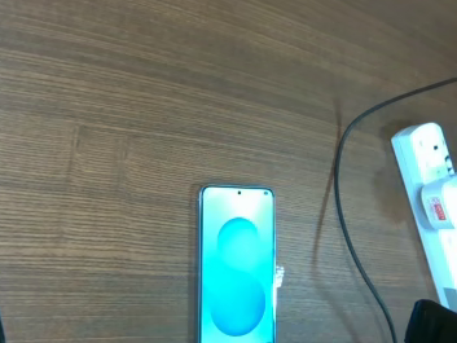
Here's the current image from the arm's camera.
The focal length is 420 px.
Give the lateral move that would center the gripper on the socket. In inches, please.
Right: 8.7 inches
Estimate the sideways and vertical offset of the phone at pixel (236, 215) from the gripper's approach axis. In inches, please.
Right: 0.9 inches; down: 4.4 inches
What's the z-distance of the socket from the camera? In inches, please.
Approx. 17.2 inches
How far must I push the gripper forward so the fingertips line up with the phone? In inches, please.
Approx. 8.9 inches
